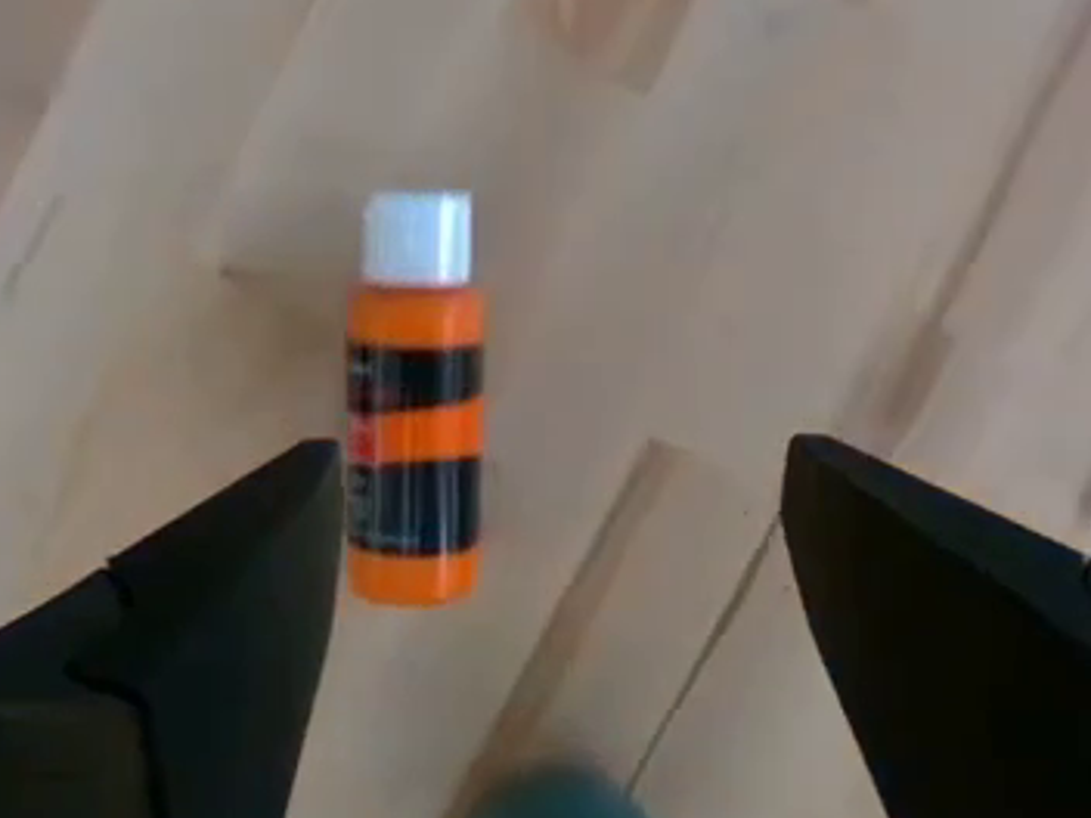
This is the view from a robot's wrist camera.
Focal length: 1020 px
Question: I need the length of the orange bottle.
Answer: Around 9.8 cm long.

